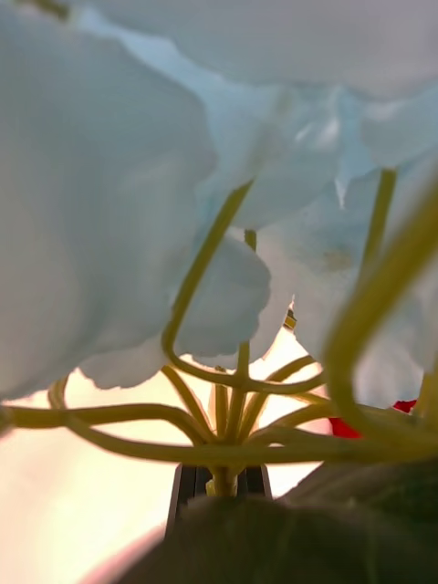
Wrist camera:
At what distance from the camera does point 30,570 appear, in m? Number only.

0.410

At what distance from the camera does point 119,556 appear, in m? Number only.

0.384

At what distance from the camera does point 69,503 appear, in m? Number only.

0.418

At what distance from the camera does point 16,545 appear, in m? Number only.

0.424

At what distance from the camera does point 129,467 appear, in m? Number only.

0.407

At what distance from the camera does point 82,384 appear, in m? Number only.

0.460

